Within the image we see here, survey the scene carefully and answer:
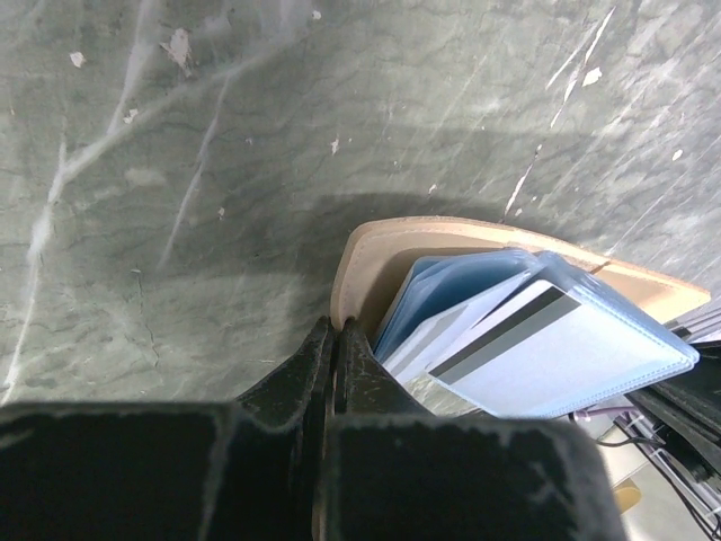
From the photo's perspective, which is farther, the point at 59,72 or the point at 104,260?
the point at 104,260

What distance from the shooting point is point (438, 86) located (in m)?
0.13

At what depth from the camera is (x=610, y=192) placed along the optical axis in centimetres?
22.8

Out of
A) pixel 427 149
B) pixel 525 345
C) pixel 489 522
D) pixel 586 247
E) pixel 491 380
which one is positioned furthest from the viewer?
pixel 586 247

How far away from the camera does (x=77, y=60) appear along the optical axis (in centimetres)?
8.8

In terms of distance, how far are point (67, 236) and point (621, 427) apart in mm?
901

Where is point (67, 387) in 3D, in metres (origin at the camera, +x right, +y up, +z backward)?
(-0.096, -0.037, -0.143)

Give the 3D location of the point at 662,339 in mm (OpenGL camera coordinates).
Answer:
(109, -24, -157)

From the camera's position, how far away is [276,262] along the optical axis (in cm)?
15.0

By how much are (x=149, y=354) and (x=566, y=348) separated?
153mm

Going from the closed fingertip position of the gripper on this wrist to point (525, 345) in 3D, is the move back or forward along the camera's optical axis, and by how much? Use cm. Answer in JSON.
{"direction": "forward", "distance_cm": 2.6}

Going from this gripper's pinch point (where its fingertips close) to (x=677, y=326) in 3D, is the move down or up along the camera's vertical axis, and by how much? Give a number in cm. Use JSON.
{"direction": "down", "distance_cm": 4.8}

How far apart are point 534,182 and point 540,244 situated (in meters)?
0.05

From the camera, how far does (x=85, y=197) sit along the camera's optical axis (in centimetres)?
10.6

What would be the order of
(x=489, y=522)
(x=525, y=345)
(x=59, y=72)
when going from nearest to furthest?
(x=489, y=522) → (x=59, y=72) → (x=525, y=345)

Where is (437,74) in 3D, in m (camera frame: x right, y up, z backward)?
(0.023, 0.059, -0.130)

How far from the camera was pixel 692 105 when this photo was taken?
0.21 m

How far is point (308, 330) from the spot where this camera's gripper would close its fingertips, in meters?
0.04

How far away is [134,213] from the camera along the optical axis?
0.12 m

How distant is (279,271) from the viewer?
154mm

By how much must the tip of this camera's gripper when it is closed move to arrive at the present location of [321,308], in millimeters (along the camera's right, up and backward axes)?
(-17, 5, -30)

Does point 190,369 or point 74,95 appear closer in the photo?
point 74,95

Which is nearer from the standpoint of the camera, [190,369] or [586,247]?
[190,369]

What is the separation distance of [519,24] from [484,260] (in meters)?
0.07

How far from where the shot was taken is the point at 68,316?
12.5cm

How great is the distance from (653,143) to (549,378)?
0.424ft

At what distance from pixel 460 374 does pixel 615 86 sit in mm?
136
